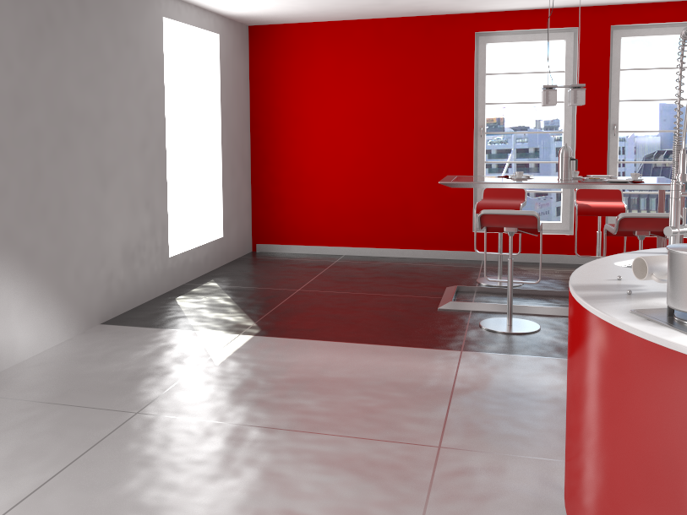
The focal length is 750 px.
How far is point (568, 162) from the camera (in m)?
5.77
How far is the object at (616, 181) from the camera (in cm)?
550.9
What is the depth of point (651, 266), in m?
2.46
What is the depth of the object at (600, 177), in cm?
602.0
